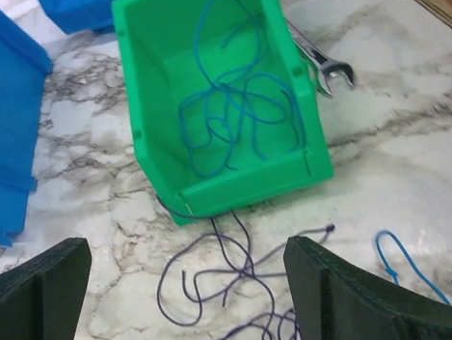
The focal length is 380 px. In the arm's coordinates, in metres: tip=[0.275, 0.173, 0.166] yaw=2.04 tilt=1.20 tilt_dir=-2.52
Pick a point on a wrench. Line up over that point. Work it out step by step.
Wrench: pixel (329, 69)
Spot straight below the gripper: (266, 278)
Offset right in the image ≈ 0.063 m
Offset up in the image ≈ 0.163 m
Image right, in the arm's axes = (cos(yaw), sin(yaw)) = (cos(2.04), sin(2.04)) = (-0.452, 0.892)
Image up, in the arm's axes = (-sin(yaw), cos(yaw)) = (-0.892, -0.452)
Move = offset right × image right + offset up × image up = 0.063 × (-0.452, 0.892) + 0.163 × (-0.892, -0.452) = (-0.174, -0.017) m
New position = tip + move = (0.275, 0.173) + (-0.174, -0.017) = (0.101, 0.156) m
Length of the move = √((-0.174)² + (-0.017)²) = 0.175 m
Already lined up (within 0.02 m)? 0.175 ≥ 0.02, so no
